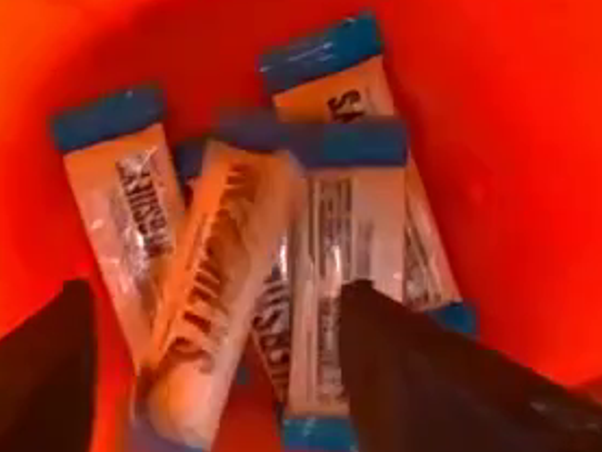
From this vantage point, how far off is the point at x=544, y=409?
About 0.07 m from the camera.
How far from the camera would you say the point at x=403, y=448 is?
Looks like 0.09 m.
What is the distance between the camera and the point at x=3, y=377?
I'd estimate 0.07 m.
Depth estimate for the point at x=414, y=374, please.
The point at x=414, y=374 sits about 0.08 m away.
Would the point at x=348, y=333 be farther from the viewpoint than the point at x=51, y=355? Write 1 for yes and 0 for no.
1
